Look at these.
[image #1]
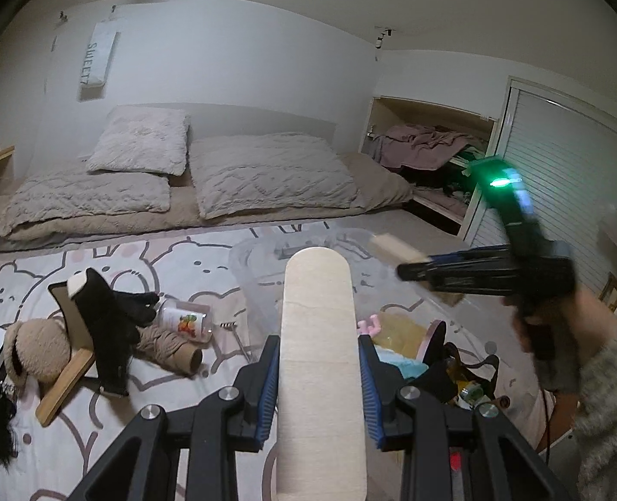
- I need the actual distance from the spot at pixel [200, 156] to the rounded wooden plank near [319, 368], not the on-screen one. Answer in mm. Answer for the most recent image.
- Close to 1035 mm.
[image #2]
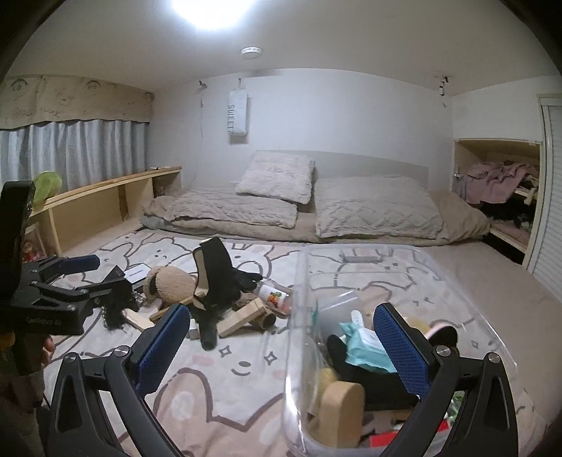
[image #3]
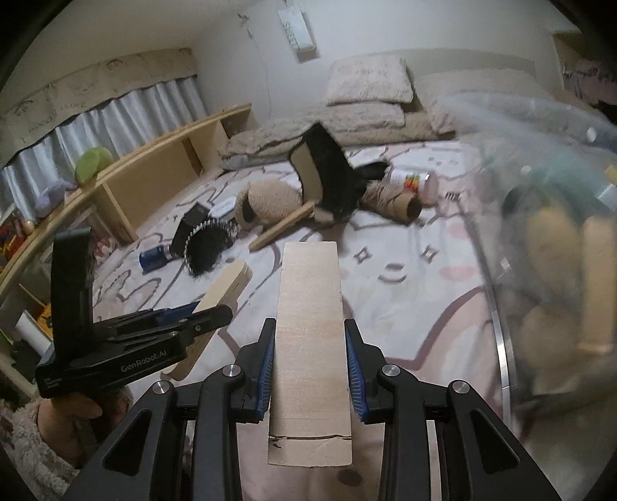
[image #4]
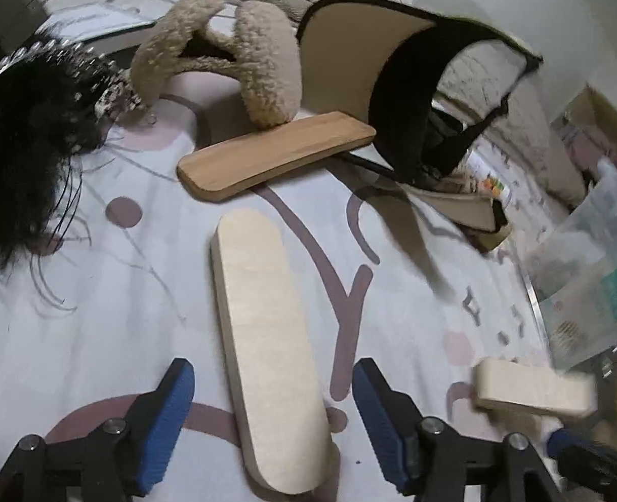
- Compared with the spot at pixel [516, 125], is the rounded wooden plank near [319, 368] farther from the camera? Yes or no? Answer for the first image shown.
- no
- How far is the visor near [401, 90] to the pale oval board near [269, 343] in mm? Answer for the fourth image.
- 257 mm or so.
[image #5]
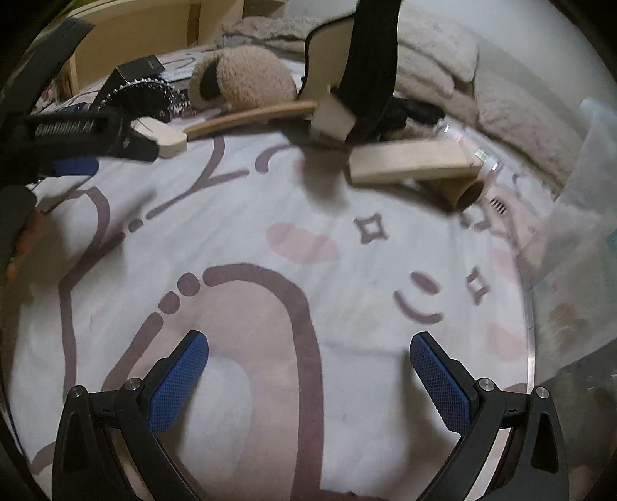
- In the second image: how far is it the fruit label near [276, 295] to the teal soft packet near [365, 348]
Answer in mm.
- Looks like 318 mm.
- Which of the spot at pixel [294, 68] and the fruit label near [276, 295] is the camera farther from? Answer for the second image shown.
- My answer is the spot at pixel [294, 68].
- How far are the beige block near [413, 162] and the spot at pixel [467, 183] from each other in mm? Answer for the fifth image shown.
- The distance is about 57 mm.
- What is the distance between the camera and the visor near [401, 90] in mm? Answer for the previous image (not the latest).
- Approximately 259 mm.
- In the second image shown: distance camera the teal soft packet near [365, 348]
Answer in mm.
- It's 212 mm away.
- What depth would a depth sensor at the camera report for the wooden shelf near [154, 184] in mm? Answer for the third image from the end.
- Somewhere near 921 mm.
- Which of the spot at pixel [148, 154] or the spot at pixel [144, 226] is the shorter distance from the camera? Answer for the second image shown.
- Should be the spot at pixel [144, 226].
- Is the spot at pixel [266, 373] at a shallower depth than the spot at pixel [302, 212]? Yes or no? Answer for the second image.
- yes
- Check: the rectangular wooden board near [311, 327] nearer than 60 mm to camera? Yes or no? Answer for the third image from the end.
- no
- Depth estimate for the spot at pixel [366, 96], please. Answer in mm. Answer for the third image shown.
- Roughly 787 mm from the viewpoint.
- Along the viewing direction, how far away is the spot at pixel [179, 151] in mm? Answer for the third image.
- I'd estimate 1039 mm.
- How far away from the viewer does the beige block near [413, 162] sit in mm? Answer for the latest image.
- I'd say 174 mm.
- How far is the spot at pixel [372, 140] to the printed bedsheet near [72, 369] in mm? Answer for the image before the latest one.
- approx 263 mm
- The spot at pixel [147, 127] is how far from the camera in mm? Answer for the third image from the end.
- Its depth is about 861 mm.
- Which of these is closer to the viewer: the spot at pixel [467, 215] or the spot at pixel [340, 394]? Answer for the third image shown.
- Looks like the spot at pixel [340, 394].
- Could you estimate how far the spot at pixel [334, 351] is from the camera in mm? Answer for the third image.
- 100 mm from the camera.
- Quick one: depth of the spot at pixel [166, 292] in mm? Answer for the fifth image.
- The depth is 111 mm.
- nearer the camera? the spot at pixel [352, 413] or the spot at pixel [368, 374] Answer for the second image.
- Should be the spot at pixel [352, 413].
